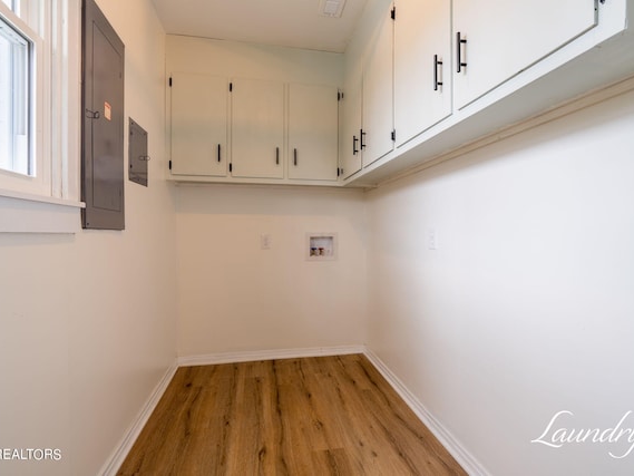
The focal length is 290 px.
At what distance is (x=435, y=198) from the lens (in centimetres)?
174

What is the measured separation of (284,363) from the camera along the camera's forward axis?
255 cm

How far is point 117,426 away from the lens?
1.45m

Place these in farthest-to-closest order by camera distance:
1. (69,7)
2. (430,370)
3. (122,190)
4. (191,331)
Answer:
1. (191,331)
2. (430,370)
3. (122,190)
4. (69,7)

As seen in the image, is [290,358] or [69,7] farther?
[290,358]

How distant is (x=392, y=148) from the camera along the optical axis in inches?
64.1

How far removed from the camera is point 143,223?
1801mm

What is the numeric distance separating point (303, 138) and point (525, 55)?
70.9 inches

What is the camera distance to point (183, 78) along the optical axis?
7.45 ft

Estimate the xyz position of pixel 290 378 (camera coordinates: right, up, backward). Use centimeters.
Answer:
(-21, -112, -230)

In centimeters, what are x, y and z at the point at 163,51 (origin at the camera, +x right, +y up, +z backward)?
(-118, 143, -222)

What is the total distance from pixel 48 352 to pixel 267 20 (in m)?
2.35

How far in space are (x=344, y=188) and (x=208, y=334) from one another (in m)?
1.82

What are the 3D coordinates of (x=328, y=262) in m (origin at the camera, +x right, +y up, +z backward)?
(0.10, -0.23, -2.76)

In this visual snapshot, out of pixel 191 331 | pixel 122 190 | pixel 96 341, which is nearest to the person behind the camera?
pixel 96 341

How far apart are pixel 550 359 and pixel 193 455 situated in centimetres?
172

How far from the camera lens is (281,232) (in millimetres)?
2668

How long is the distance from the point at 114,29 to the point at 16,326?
55.4 inches

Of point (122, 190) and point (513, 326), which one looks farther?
point (122, 190)

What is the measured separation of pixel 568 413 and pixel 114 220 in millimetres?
2010

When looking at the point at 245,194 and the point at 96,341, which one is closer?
the point at 96,341

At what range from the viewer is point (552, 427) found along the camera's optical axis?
1044mm

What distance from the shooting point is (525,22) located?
814 mm
